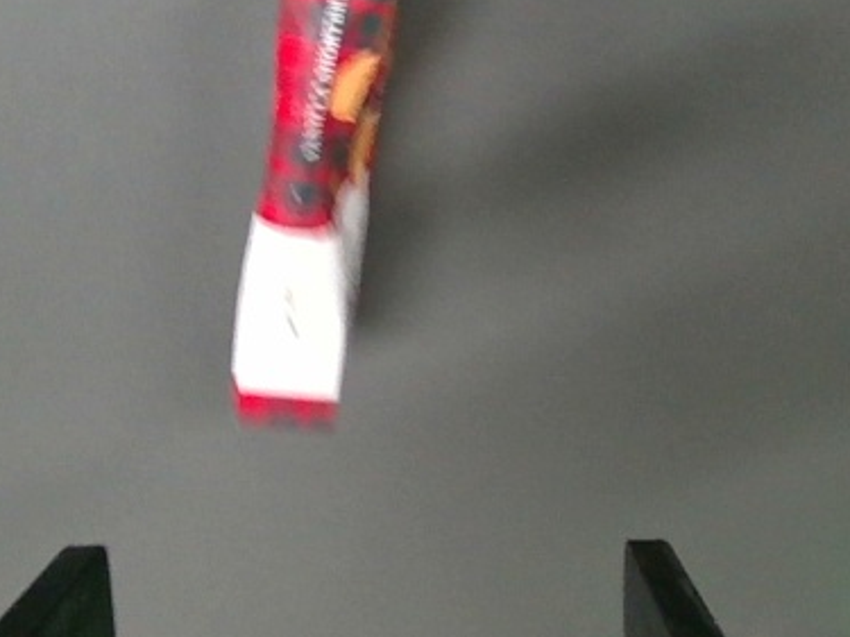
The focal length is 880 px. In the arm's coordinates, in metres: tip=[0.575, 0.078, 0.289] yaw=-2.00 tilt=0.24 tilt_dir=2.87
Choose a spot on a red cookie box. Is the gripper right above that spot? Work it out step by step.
Red cookie box: at (325, 221)
Going straight down, the gripper lands at: (373, 157)
Gap right in the image ≈ -0.020 m
Gap up in the image ≈ -0.015 m
Image right, in the arm's axes = (cos(yaw), sin(yaw)) = (cos(-2.00), sin(-2.00)) = (-0.416, -0.909)
Image up, in the arm's axes = (-sin(yaw), cos(yaw)) = (0.909, -0.416)
Move = gap right × image right + gap up × image up = -0.020 × (-0.416, -0.909) + (-0.015) × (0.909, -0.416) = (-0.005, 0.024) m
New position = tip + move = (0.575, 0.078) + (-0.005, 0.024) = (0.570, 0.102) m
Length of the move = √((-0.005)² + 0.024²) = 0.025 m
Lined up (within 0.02 m)? 0.025 ≥ 0.02, so no
